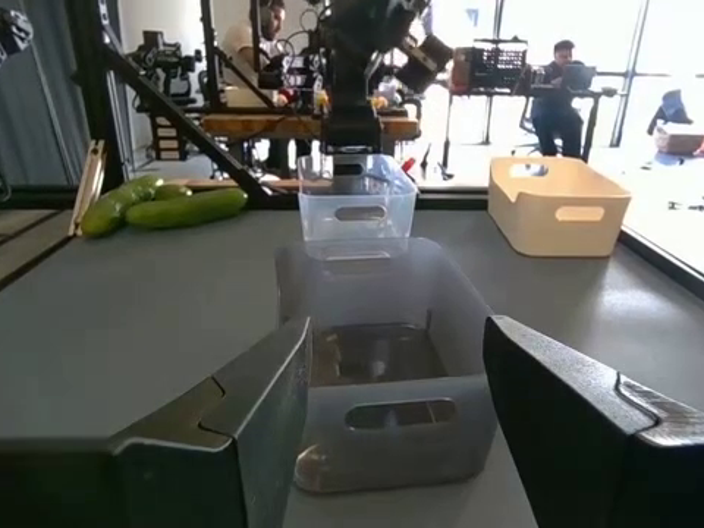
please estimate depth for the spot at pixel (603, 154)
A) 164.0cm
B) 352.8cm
B
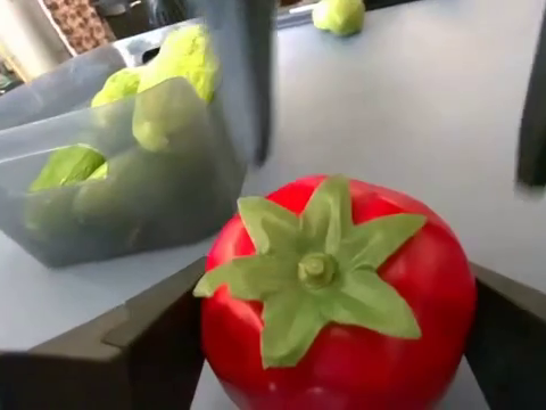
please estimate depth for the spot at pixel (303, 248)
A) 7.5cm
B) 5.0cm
A
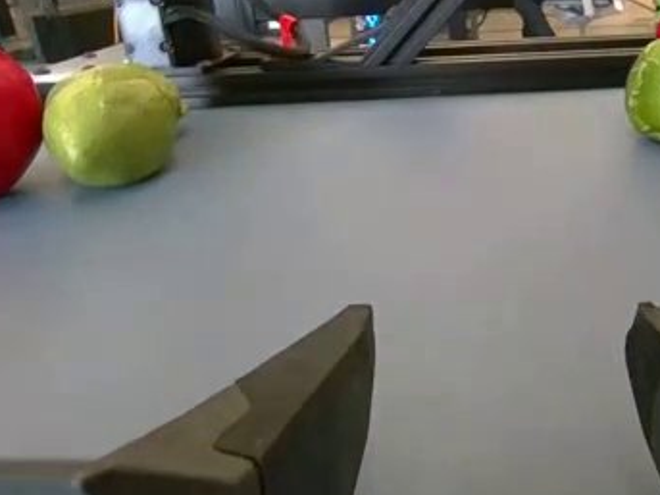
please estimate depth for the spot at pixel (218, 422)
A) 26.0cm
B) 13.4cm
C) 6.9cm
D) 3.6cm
C
